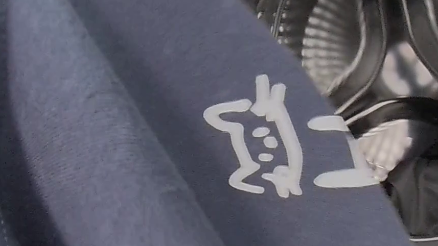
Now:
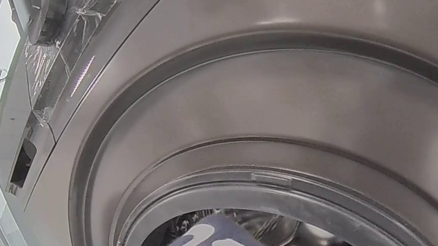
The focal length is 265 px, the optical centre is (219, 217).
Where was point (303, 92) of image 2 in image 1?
out of view
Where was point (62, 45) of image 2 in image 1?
out of view
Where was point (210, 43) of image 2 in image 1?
out of view
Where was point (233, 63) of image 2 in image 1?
out of view
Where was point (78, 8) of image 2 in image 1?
out of view
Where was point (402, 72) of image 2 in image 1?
out of view
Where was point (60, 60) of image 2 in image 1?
out of view
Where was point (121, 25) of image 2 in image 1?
out of view
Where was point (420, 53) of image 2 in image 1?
out of view
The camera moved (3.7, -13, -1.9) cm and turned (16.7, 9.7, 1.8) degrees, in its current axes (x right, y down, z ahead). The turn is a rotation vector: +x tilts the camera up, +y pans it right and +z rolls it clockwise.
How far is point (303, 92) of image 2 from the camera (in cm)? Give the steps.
Same point in image 1: out of view, so can't triangulate
Depth by eye: about 11.1 cm
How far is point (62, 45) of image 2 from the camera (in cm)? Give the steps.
Same point in image 1: out of view, so can't triangulate
Depth by eye: about 15.4 cm
